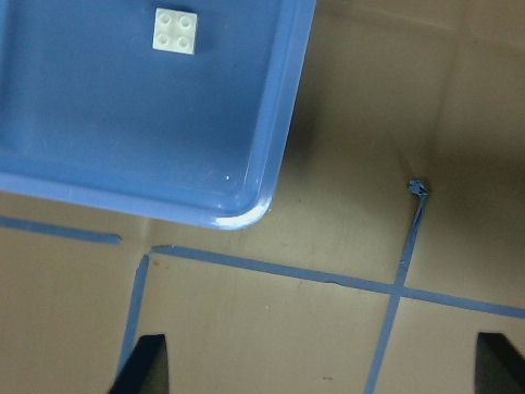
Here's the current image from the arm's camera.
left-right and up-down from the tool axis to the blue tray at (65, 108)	19.8 cm to the left / 7.0 cm up
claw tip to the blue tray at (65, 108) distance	34.3 cm
